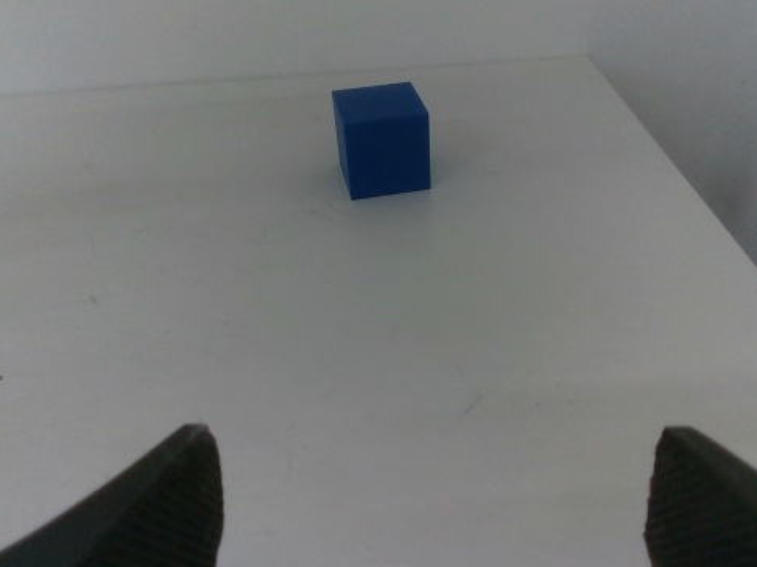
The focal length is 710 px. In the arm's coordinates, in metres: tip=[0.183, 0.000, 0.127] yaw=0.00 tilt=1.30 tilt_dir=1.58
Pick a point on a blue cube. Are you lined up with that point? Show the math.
Blue cube: at (384, 146)
Spot straight below the gripper: below the picture
Error right in the picture ≈ -0.019 m
Error up in the picture ≈ 0.316 m
Picture right, in the arm's axes = (cos(yaw), sin(yaw)) = (cos(0.00), sin(0.00)) = (1.000, 0.000)
Picture up, in the arm's axes = (-sin(yaw), cos(yaw)) = (0.000, 1.000)
Move = error right · picture right + error up · picture up = -0.019 · (1.000, 0.000) + 0.316 · (0.000, 1.000) = (-0.019, 0.316) m
Goal = tip + move = (0.183, 0.000) + (-0.019, 0.316) = (0.164, 0.316) m
Distance to move = √((-0.019)² + 0.316²) = 0.317 m
Lined up (within 0.02 m)? 0.317 ≥ 0.02, so no
